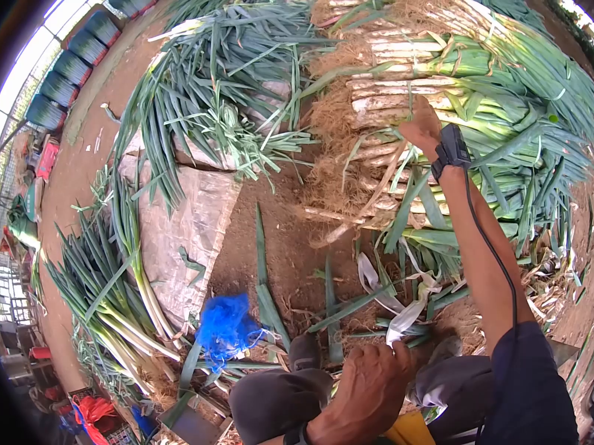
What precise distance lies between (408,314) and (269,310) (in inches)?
16.48

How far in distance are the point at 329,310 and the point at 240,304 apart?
0.853 ft

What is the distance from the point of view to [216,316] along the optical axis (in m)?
0.597

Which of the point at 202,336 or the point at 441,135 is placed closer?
the point at 441,135

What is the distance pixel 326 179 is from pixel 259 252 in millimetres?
298

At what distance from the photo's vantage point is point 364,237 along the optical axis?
659 millimetres

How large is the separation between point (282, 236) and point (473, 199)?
540mm

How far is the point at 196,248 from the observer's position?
0.731 metres

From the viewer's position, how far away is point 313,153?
71.6cm

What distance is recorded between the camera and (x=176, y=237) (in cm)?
76.8

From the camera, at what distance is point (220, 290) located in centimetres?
71.3

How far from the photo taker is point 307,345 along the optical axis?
1.979ft

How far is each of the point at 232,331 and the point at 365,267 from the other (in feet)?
1.498

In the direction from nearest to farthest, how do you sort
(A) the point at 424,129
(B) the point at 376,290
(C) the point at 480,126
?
(A) the point at 424,129 → (C) the point at 480,126 → (B) the point at 376,290

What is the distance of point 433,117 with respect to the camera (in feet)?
1.093

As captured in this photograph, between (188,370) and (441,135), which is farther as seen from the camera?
(188,370)

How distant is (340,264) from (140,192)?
0.824 metres

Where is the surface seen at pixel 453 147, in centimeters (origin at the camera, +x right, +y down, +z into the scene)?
(21.5, -10.6, 25.1)

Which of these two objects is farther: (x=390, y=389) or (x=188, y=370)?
(x=188, y=370)

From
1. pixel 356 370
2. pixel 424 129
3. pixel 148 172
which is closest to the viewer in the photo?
pixel 356 370

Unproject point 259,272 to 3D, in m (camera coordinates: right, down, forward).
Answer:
(-0.115, 0.153, 0.682)

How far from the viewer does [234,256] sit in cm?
72.0

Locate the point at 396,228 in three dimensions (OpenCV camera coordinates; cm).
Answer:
(26.1, 1.5, 56.1)
